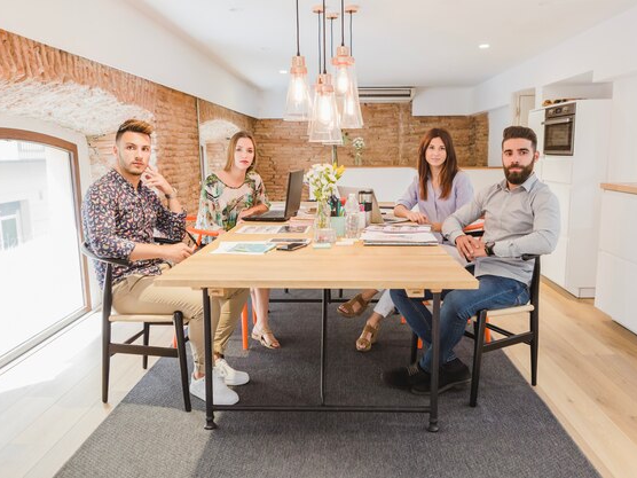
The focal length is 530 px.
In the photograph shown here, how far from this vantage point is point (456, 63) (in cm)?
701

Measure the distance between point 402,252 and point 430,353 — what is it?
21.8 inches

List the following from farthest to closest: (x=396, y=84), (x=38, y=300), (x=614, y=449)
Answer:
(x=396, y=84)
(x=38, y=300)
(x=614, y=449)

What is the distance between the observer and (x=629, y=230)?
137 inches

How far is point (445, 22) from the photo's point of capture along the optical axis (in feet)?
15.4

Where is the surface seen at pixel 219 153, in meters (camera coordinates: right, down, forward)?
(-1.61, -1.40, 8.58)

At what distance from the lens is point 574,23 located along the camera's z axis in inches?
185

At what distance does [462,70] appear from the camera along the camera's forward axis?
7.60 meters

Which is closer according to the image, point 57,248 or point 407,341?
point 407,341

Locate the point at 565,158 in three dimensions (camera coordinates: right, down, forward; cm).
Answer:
(226, -73, 476)

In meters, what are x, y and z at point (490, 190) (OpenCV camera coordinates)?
(0.99, -0.28, 2.98)

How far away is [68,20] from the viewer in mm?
3329

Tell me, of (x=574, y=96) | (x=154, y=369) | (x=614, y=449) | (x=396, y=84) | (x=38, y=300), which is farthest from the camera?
(x=396, y=84)

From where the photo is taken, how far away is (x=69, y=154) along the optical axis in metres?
4.13

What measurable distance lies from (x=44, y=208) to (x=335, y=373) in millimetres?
2571

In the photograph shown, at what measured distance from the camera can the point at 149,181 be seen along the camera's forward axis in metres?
2.77

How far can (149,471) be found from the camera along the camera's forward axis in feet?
6.91

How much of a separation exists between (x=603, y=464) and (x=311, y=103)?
247 centimetres

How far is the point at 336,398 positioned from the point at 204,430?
681 mm

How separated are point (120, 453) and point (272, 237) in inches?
49.3

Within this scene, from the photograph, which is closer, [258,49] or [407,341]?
[407,341]

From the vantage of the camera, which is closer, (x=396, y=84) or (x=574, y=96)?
(x=574, y=96)

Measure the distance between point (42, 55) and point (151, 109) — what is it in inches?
66.2
